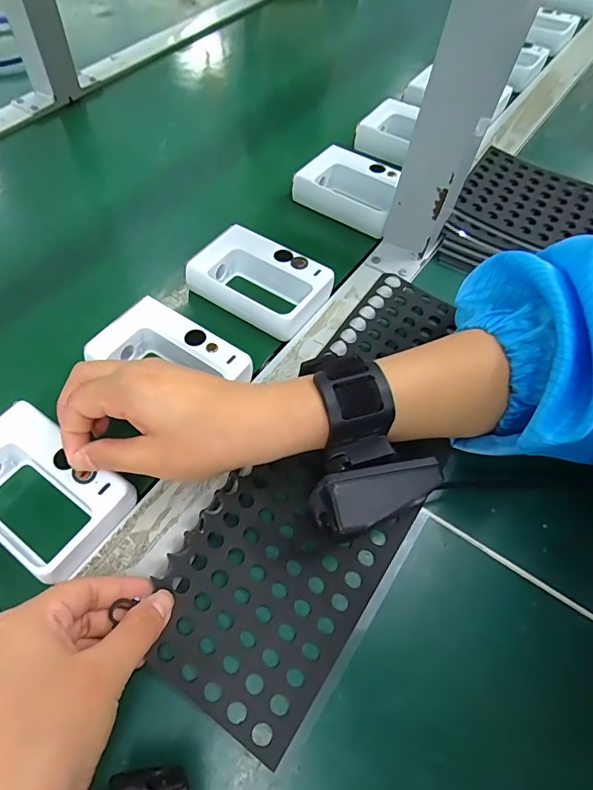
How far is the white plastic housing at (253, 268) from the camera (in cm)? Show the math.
Opposite edges: (203, 248), (316, 312)
True span: about 9.8 cm
Span in pixels = sqrt((316 - 203)^2 + (312 - 248)^2) = 130 px
Focal length: about 440 px
Depth = focal length * true span / span in pixels = 440 * 9.8 / 130 = 33.2 cm
